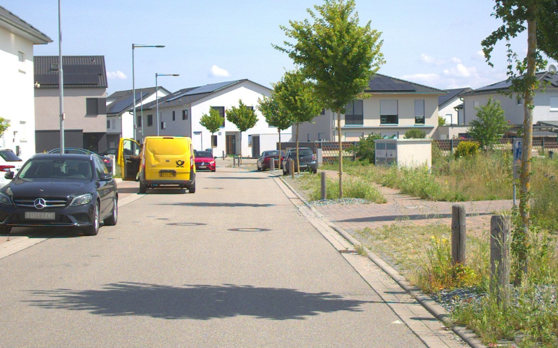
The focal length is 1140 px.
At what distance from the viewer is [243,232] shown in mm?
21444

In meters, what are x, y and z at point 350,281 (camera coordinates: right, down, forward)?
(0.84, 1.26, 13.48)

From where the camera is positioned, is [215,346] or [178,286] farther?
[178,286]

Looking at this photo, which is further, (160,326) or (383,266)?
(383,266)

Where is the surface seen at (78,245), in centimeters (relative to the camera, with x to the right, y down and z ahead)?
(-319, 114, 1816)

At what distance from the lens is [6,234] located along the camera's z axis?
65.3ft

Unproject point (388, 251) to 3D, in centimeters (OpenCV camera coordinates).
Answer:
(162, 115, 1693)

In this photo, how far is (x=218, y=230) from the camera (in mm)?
21803

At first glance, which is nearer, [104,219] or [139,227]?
[104,219]

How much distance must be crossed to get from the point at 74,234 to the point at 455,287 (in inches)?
394

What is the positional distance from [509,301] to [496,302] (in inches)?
17.5

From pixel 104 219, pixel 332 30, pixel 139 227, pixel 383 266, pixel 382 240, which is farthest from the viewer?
pixel 332 30

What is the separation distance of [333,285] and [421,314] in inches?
88.1

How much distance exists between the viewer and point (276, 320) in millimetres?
10211

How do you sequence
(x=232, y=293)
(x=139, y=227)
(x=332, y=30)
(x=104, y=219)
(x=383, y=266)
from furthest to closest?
(x=332, y=30)
(x=139, y=227)
(x=104, y=219)
(x=383, y=266)
(x=232, y=293)

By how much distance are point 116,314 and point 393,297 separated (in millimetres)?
3021

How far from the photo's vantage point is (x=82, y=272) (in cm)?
1416

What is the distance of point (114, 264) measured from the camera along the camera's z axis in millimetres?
15212

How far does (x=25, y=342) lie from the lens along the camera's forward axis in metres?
9.09

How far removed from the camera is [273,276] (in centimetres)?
1395

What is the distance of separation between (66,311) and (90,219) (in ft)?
29.8

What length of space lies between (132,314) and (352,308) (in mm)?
2116

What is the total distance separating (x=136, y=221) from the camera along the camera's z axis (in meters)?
24.7
